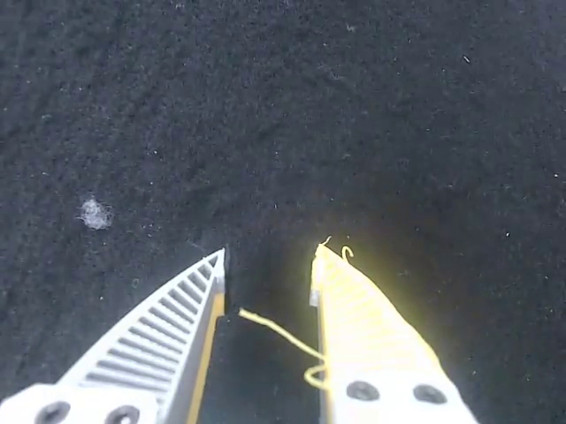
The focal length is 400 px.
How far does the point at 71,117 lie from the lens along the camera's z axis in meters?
0.16

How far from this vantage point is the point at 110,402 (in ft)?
0.23

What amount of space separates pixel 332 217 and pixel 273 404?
3.08 inches

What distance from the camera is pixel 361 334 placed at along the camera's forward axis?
0.10 m

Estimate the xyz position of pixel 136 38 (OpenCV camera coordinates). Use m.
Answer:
(-0.060, -0.074, 0.178)

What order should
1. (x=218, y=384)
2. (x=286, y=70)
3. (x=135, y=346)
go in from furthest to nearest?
(x=286, y=70) > (x=218, y=384) > (x=135, y=346)

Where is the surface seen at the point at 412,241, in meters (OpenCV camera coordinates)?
(0.063, 0.016, 0.182)

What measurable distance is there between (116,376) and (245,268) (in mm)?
88

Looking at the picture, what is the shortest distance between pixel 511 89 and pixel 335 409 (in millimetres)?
211

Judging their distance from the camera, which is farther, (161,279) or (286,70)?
(286,70)

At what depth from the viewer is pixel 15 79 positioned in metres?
0.16

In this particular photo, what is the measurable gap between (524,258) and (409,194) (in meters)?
0.06

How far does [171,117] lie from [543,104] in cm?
19.7

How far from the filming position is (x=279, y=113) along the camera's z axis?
0.18 meters

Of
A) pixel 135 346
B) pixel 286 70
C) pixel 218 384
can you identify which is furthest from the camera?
pixel 286 70

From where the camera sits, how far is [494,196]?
7.74 inches

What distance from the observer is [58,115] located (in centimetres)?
16.3

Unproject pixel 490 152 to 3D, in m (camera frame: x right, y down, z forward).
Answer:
(0.110, -0.027, 0.203)

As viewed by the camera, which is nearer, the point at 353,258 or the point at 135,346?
the point at 135,346

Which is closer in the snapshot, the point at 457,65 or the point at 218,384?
the point at 218,384

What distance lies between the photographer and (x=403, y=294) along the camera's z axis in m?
0.17

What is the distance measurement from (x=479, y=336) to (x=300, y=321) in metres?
0.08

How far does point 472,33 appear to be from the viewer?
0.726 feet
